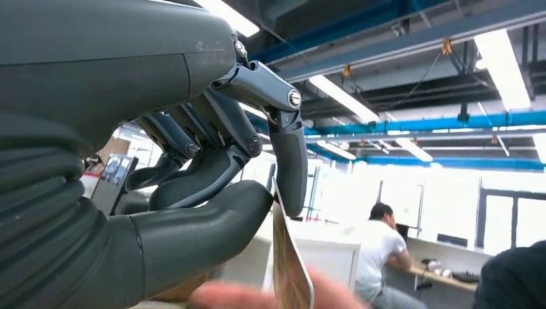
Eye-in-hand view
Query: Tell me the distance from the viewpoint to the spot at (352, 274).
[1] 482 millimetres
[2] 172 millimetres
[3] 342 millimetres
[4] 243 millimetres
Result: 1
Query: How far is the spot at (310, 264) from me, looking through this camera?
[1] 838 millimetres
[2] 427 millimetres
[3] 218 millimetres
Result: 2
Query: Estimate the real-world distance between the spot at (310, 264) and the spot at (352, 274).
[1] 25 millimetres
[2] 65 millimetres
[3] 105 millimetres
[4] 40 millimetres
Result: 3
